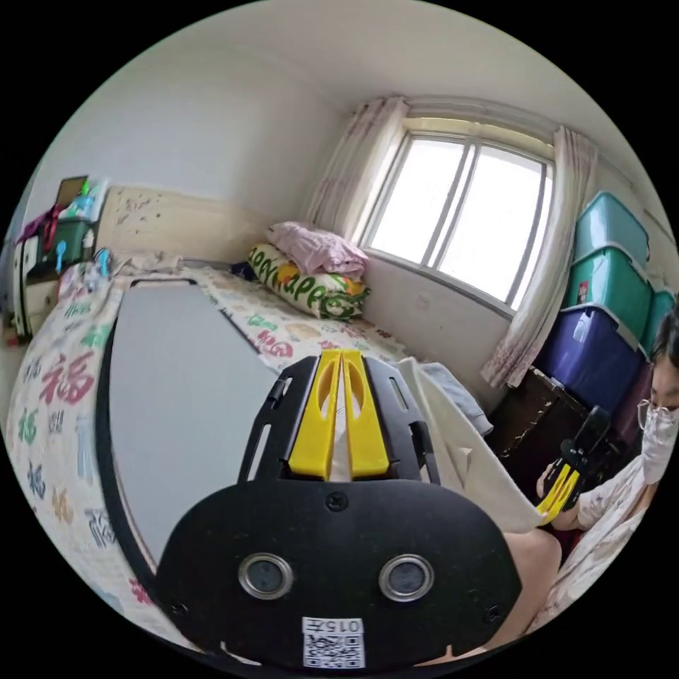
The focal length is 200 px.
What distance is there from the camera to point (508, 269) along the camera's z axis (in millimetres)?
1355

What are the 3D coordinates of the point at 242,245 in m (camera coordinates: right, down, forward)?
(-1.165, -1.178, 1.983)

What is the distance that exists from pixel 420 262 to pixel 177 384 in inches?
83.08

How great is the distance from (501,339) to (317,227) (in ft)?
6.87

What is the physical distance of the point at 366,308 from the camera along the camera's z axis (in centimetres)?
196.3

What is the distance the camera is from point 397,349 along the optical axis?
1.59 metres

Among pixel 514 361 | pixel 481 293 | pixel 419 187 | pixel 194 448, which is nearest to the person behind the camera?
pixel 194 448

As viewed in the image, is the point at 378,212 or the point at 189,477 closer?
the point at 189,477

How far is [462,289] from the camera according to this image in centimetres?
144.4

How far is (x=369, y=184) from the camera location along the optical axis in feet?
5.70

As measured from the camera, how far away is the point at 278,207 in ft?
6.78

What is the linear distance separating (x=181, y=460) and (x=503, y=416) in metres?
1.58

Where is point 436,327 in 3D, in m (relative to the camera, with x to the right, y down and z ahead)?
(0.798, -0.163, 1.595)

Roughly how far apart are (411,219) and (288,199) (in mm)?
1546

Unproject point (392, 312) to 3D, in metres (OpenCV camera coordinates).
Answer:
(0.463, -0.324, 1.818)

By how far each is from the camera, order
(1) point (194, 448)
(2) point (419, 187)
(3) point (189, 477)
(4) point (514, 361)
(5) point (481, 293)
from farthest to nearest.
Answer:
(2) point (419, 187), (5) point (481, 293), (4) point (514, 361), (1) point (194, 448), (3) point (189, 477)

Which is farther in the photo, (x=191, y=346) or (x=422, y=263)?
(x=422, y=263)

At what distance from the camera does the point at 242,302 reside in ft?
4.14

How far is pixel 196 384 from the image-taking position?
0.49 m

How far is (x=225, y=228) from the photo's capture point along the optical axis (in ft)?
5.72

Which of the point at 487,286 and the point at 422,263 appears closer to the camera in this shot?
the point at 487,286

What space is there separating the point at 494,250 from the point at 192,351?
2.30 meters

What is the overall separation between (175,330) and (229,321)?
0.30 meters
